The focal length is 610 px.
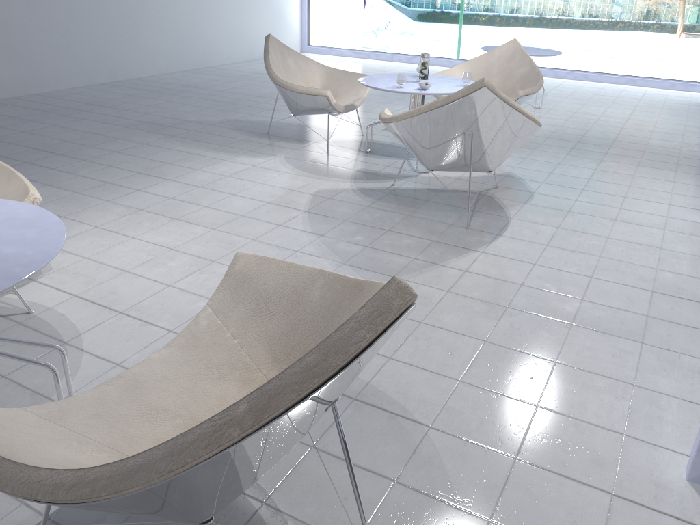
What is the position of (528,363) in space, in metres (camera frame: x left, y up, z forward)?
(-0.61, -0.34, 2.07)

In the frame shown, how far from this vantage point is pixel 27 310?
228cm

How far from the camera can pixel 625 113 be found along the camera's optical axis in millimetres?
6163

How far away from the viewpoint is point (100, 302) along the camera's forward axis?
2.35 m

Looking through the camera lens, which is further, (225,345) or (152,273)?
(152,273)

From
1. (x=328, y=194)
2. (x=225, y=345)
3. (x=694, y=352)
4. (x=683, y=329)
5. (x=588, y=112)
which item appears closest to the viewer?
(x=225, y=345)

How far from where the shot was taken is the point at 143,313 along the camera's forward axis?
90.0 inches

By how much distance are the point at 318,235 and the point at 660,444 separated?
5.87ft

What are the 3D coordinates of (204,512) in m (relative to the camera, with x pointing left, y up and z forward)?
(0.27, -0.46, 1.11)

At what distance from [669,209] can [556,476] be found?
2522mm

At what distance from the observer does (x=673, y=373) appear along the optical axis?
2046 millimetres

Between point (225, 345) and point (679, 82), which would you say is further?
point (679, 82)

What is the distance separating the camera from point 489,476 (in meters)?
1.59

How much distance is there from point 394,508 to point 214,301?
0.70 metres

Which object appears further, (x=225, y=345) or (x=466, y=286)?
(x=466, y=286)

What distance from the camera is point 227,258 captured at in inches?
108

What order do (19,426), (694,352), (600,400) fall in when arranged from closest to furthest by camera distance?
1. (19,426)
2. (600,400)
3. (694,352)

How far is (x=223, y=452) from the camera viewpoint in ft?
2.86

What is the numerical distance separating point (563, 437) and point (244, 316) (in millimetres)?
972

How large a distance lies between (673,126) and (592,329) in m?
4.30

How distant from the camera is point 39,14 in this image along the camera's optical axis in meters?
5.95

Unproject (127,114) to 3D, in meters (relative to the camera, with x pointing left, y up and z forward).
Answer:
(1.97, 1.31, 5.37)

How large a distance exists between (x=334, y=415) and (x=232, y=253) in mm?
1783
